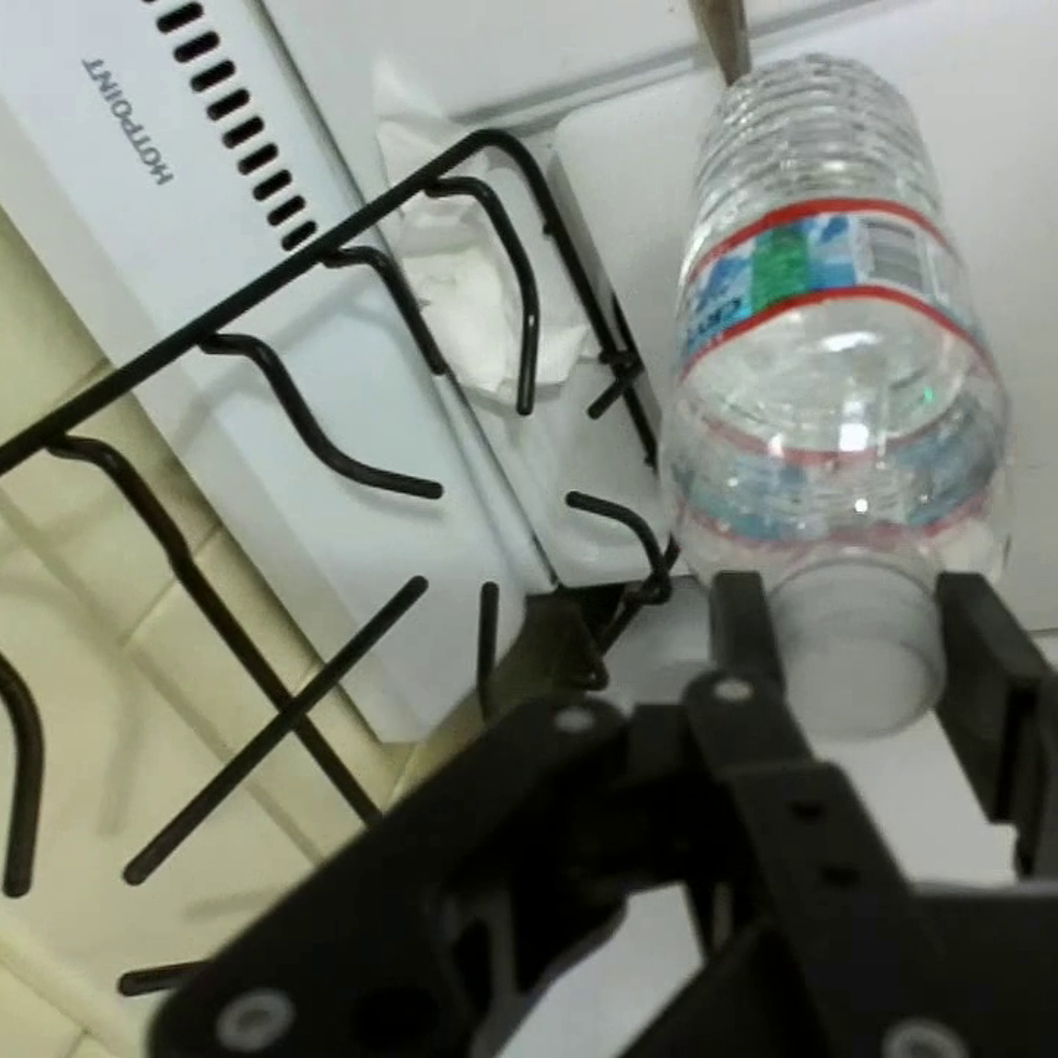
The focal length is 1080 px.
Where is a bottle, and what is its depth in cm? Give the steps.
Position in the image: (832, 338)
Edges: (677, 365), (1000, 378)
Apparent size = sqrt((1000 - 677)^2 + (378 - 365)^2) = 323 px
Actual size ≈ 5.6 cm
Distance from the camera = focal length * actual size / apparent size = 1080 * 5.6 / 323 = 18.7 cm
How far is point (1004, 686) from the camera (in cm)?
13.5
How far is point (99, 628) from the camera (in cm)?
40.9
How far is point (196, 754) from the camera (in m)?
0.442
